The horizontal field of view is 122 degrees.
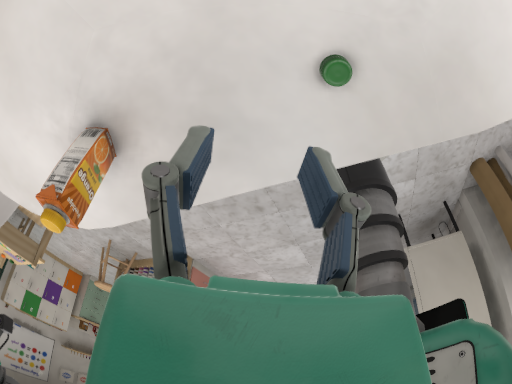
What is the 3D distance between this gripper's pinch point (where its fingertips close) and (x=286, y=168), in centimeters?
14.6

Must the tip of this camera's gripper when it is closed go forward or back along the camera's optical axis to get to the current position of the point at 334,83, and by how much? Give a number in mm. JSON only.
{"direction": "forward", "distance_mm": 51}

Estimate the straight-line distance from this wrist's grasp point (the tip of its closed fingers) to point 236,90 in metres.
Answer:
0.105

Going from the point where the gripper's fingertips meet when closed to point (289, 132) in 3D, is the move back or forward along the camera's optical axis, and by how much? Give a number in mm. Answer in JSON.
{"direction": "forward", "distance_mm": 104}

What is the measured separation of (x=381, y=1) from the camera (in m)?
0.125

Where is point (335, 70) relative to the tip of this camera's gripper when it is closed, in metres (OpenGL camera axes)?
(0.062, 0.082, -0.042)

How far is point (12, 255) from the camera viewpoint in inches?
50.95

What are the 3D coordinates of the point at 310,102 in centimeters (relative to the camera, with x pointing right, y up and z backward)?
(5.0, 8.1, -20.4)

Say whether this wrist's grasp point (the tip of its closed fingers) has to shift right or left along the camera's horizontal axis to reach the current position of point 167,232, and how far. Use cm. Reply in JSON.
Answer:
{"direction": "left", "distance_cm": 2.8}

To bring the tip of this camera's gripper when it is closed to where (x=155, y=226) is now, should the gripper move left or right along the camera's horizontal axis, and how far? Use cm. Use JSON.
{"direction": "left", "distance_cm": 3.5}

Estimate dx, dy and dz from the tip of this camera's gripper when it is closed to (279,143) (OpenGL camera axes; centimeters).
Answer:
(2.3, 3.4, -11.5)

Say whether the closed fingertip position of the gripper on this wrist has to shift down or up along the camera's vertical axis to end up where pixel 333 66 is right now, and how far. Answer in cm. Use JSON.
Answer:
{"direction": "up", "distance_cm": 8.4}

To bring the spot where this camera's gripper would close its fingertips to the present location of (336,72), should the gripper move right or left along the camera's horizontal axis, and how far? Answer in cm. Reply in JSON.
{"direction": "right", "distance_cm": 6.4}

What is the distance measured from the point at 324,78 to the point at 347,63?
2.3 cm

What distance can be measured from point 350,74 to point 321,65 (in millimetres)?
25

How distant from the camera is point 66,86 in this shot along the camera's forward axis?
182mm

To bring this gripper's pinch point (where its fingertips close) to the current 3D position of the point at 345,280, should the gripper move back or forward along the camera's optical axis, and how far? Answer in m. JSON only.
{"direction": "back", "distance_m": 0.053}

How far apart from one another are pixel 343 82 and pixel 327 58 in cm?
2.4

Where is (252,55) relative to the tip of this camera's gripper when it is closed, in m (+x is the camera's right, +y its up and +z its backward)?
(-0.004, 0.096, -0.047)

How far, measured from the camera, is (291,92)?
19.7cm
